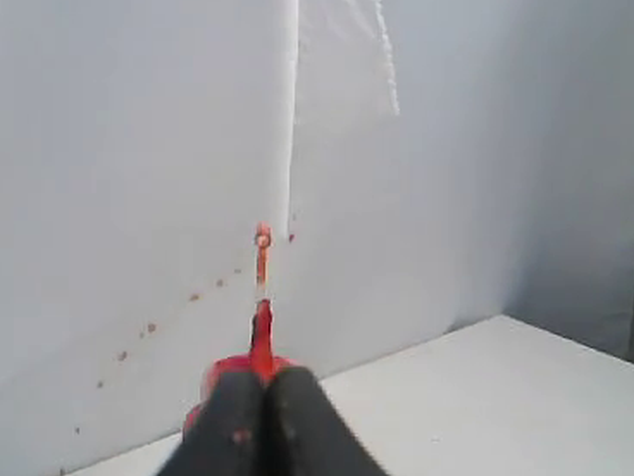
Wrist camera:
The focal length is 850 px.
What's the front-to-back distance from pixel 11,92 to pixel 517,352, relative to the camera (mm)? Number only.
400
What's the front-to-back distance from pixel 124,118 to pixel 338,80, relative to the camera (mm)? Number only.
138
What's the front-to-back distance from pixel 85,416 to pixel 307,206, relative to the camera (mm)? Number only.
106
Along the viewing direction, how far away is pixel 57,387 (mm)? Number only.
577
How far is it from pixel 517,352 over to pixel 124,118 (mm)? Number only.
509
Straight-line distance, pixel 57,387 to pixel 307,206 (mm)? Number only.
252
